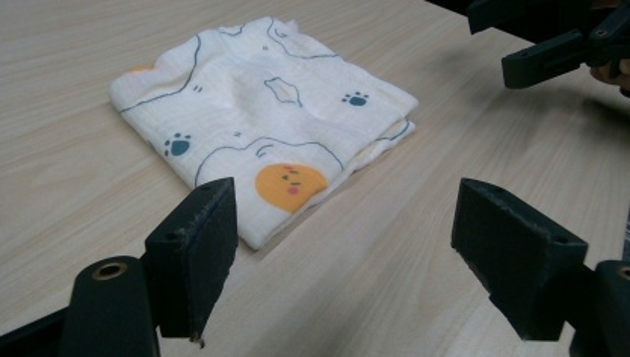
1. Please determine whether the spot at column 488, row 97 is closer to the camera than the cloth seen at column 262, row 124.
No.
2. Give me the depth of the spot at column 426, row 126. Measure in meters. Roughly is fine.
0.23 meters.
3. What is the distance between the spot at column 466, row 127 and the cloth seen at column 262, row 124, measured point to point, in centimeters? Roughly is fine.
15 centimeters.
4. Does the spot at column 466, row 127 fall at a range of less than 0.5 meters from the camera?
Yes.
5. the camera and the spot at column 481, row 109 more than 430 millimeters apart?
No.
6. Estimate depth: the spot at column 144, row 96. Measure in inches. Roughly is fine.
8 inches.
